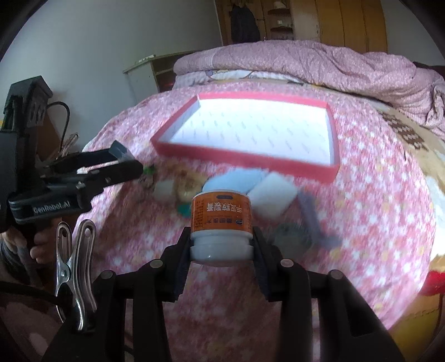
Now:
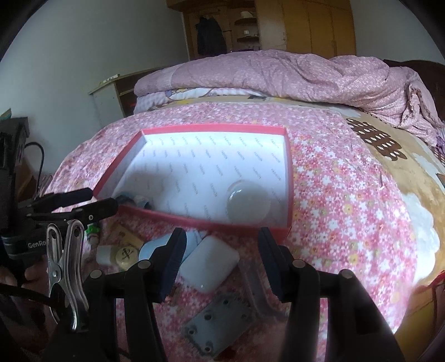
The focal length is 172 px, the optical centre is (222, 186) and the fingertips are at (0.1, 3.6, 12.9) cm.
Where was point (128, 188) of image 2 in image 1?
[187, 139]
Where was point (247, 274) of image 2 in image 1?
[304, 206]
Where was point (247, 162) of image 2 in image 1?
[297, 125]
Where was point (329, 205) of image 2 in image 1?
[365, 164]
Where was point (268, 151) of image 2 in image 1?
[313, 120]
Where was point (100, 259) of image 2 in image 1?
[159, 192]
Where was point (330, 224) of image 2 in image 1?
[366, 178]
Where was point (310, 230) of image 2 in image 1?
[351, 180]
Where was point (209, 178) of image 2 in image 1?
[266, 134]
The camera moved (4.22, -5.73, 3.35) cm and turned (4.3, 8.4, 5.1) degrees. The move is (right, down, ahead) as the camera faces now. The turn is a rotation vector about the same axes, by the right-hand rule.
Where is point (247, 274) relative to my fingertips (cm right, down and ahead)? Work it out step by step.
In image 1: (304, 206)
Lens distortion: too large to triangulate
Depth ≈ 14.7 cm
Right of the camera ≈ 2.3 cm
Down from the camera ≈ 8.3 cm
From the fingertips = (right, down, depth) - fingertips = (2.3, 8.3, 14.7) - (0.1, 3.6, 12.9) = (2.2, 4.7, 1.8) cm
Would closing now pinch that exact spot? no
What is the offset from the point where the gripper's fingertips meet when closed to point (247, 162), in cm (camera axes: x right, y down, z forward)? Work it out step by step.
In image 1: (297, 125)
Lens distortion: too large to triangulate
Depth ≈ 25.2 cm
Right of the camera = (x - centre x) · depth / focal length = (247 - 222) · 25.2 / 172 = 3.7 cm
Down from the camera = (y - centre y) · depth / focal length = (162 - 186) · 25.2 / 172 = -3.5 cm
From the fingertips = (right, down, depth) - fingertips = (3.7, -3.5, 25.2) - (0.1, 3.6, 12.9) = (3.6, -7.1, 12.3) cm
Would closing now pinch that exact spot? no
